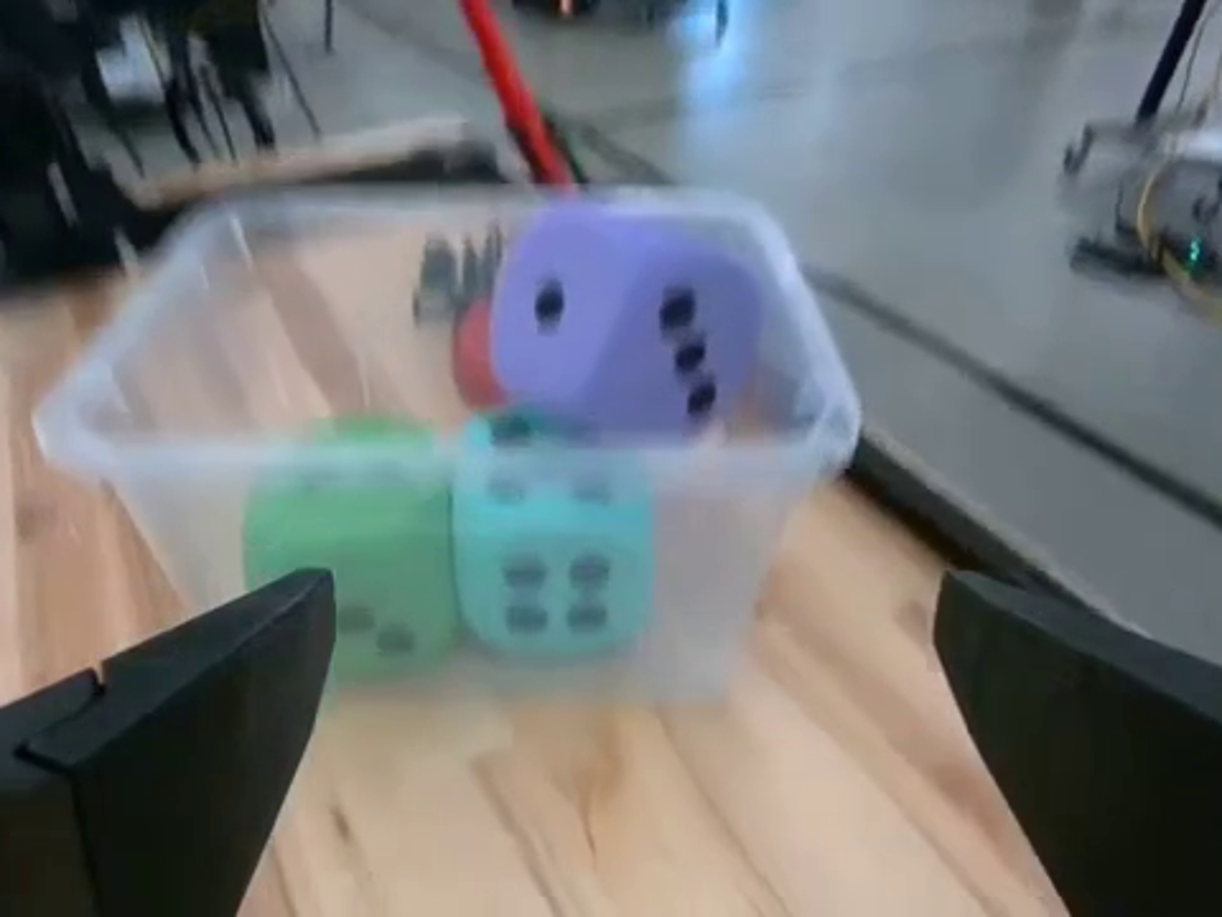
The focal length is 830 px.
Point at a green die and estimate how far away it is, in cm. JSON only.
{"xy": [360, 520], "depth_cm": 26.4}
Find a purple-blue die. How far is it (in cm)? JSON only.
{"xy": [625, 301], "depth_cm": 28.7}
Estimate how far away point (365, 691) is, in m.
0.348
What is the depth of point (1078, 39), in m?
4.374
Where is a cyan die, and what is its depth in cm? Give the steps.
Position in the image: (551, 518)
Opposite edges: (454, 536), (650, 536)
Apparent span = 650 - 454 = 196 px
Actual span ≈ 6.4 cm
Distance from the camera = focal length · actual span / apparent span = 830 · 6.4 / 196 = 27.1 cm
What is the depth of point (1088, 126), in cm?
331.0
